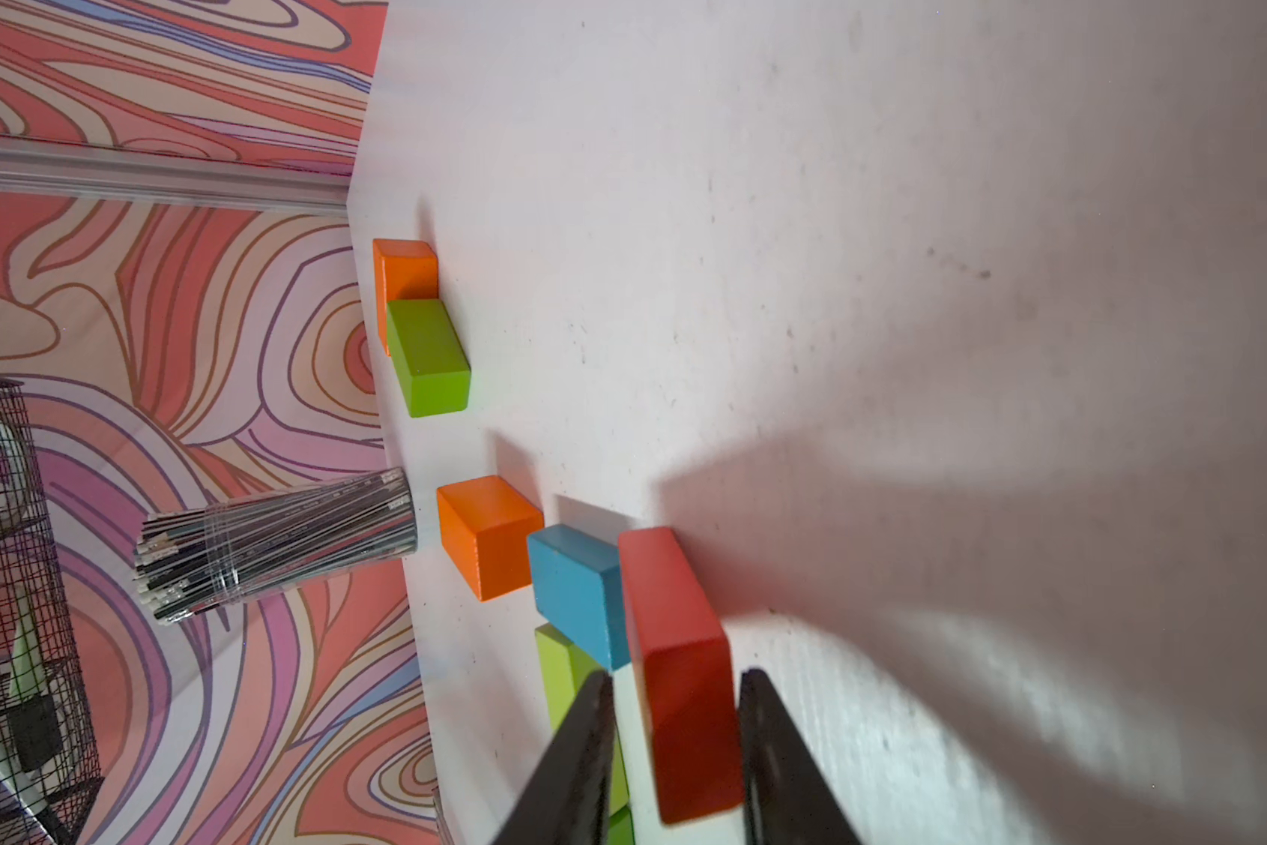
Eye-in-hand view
**Question:** How much does the light green block at pixel 431,368 measure along its longest side? Give it in centimetres. Answer in JSON.
**Answer:** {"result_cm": 6.5}

**Question:** What's the distance to the red block at pixel 671,624 from the camera position? Give it in centimetres. Answer in JSON.
**Answer:** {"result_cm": 9.5}

**Question:** Seen from the camera, which is farther off, the light green block at pixel 431,368 or the blue block at pixel 572,562? Answer in JSON.
**Answer:** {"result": "light green block"}

